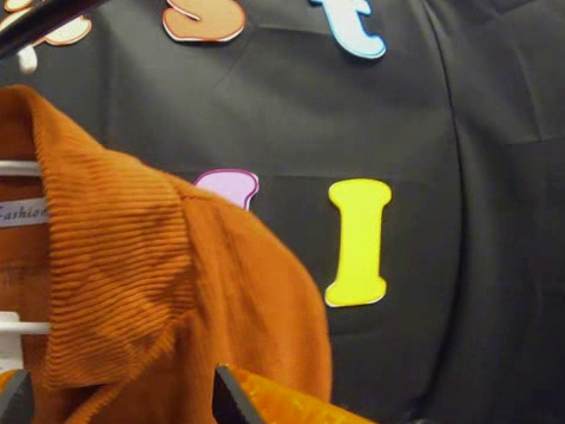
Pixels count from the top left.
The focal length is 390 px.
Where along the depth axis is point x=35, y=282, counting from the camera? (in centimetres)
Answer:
16.2 centimetres, roughly.
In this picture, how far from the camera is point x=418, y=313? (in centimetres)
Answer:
Approximately 86.1 centimetres.
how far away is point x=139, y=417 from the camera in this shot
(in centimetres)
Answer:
I'd estimate 18.1 centimetres.
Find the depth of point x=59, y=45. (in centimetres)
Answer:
63.1 centimetres or so.
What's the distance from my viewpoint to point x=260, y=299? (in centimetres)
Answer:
Maybe 20.3 centimetres.
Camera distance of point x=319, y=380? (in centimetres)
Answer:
About 21.6 centimetres.
